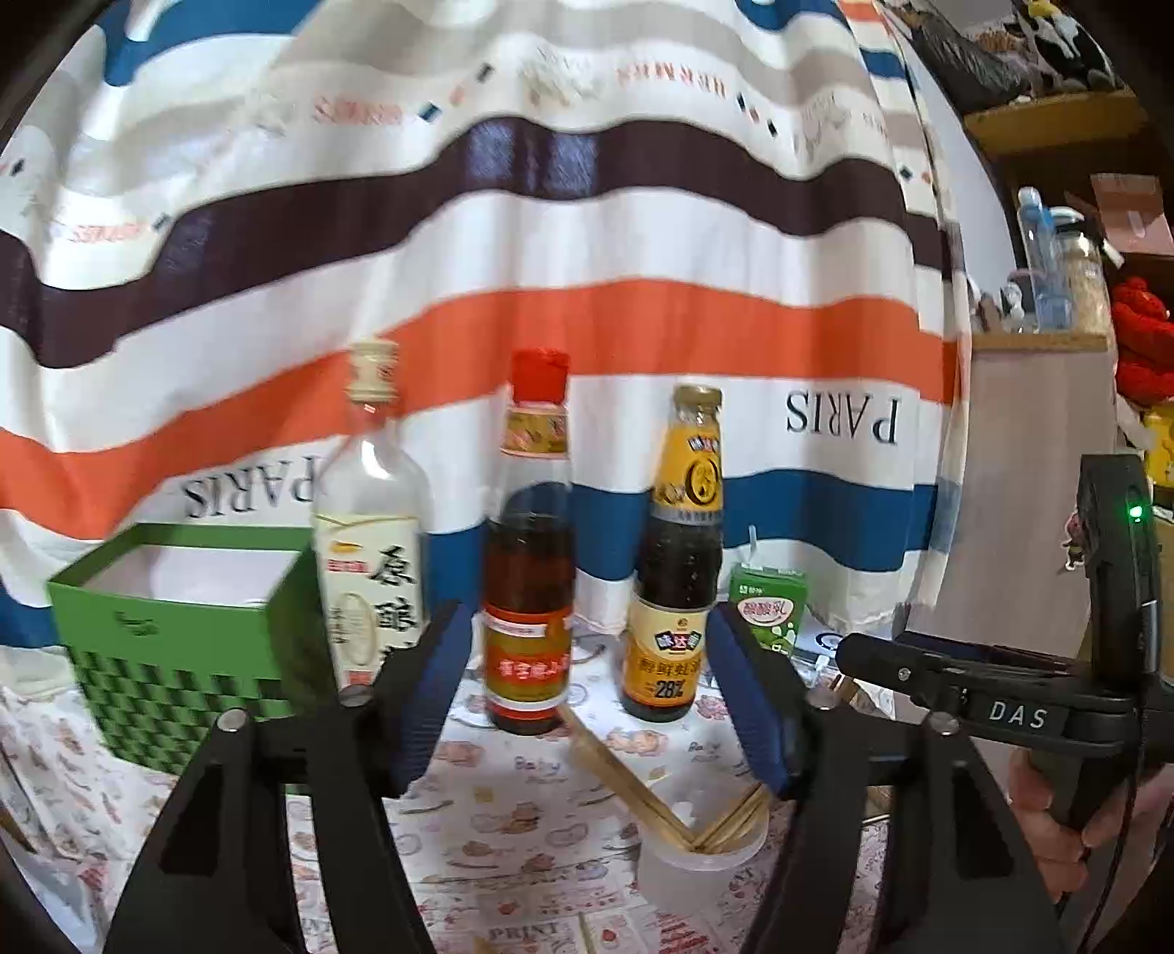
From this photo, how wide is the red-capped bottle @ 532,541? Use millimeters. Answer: 53 mm.
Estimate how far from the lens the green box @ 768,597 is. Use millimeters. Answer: 330 mm.
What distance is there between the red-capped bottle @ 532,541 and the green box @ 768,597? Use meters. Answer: 0.196 m.
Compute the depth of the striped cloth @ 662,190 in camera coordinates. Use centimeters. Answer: 24.7 cm.
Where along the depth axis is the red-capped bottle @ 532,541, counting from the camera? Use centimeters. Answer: 26.5 cm.
